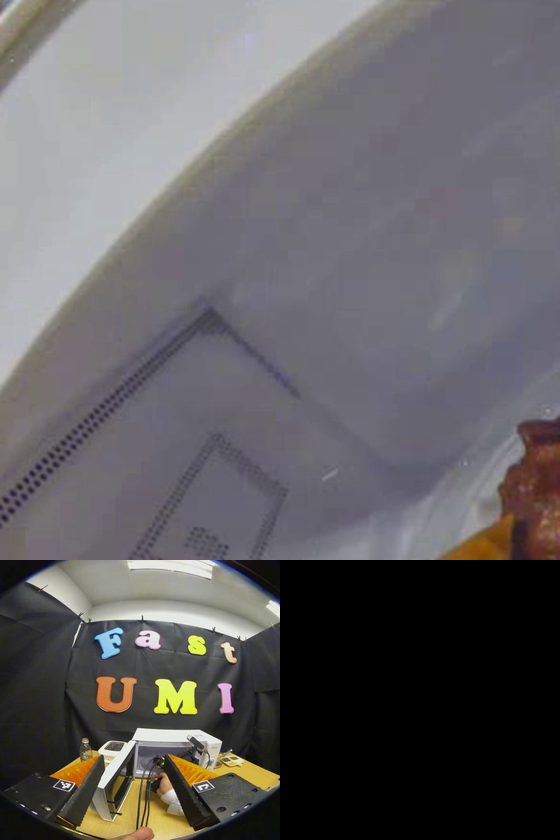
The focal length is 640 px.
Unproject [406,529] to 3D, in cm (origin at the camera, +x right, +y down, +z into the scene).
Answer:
(5.7, 14.9, 29.6)

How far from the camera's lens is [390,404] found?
0.337 metres

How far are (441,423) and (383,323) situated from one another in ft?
0.246

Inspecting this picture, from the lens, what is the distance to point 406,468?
335mm

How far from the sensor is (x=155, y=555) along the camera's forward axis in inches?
8.84

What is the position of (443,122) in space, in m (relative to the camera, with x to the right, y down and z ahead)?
(0.077, -0.088, 0.287)

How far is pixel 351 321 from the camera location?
0.329 m

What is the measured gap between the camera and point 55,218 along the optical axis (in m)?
0.080

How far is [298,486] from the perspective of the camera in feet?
1.034

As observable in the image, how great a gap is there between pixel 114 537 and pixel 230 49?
21.1 cm

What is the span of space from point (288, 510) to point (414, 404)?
0.099 metres

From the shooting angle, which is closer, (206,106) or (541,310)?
(206,106)

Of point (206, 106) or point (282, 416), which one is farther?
point (282, 416)

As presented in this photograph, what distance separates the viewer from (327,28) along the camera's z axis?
0.061m

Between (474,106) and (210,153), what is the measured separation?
0.247m

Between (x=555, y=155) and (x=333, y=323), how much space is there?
0.153 metres

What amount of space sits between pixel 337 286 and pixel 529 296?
0.102 meters

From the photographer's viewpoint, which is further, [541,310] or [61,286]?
[541,310]

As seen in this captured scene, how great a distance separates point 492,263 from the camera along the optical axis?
303 mm

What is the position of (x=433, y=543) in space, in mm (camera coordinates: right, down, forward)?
(65, 147, 272)

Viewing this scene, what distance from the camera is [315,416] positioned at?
1.125 feet
